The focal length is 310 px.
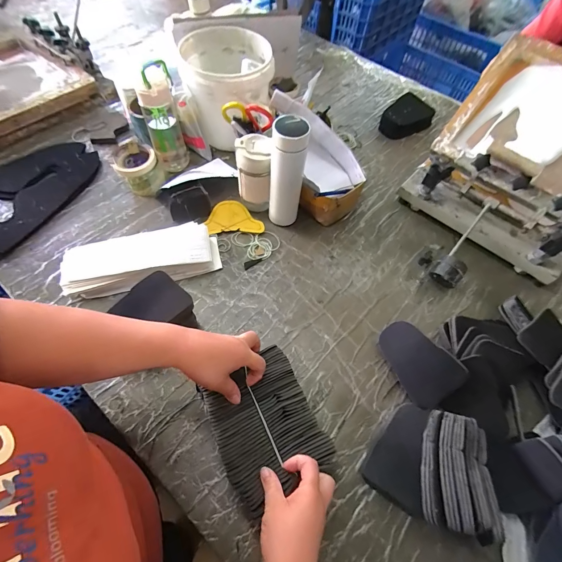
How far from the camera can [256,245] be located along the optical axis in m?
0.67

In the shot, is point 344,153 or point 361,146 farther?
point 361,146

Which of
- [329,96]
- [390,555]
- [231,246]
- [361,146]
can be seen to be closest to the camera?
[390,555]

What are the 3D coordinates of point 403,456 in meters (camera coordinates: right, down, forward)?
(0.210, 0.301, 0.527)

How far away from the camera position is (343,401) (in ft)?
1.71

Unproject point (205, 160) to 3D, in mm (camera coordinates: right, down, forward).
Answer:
(-192, -305, 779)

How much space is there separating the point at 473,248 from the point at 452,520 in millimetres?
525

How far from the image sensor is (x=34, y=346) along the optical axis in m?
0.31

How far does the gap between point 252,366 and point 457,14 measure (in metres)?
2.27

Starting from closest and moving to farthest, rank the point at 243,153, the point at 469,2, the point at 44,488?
the point at 44,488 < the point at 243,153 < the point at 469,2

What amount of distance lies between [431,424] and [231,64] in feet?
3.02

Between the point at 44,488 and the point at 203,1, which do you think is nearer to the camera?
the point at 44,488

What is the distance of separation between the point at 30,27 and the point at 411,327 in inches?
48.08

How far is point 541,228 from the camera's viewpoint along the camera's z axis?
59.3cm

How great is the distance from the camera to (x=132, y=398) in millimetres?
501

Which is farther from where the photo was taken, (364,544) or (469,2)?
(469,2)

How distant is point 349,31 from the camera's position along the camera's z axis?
1.26 m

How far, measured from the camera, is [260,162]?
23.44 inches

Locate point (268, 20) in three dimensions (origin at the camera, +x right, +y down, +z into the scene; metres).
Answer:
(-0.030, -0.631, 0.744)

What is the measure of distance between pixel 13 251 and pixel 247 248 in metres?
0.47

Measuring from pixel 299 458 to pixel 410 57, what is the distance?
1.81 m

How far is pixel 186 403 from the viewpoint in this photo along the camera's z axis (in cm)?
50.3

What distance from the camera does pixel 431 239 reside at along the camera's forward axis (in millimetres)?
704
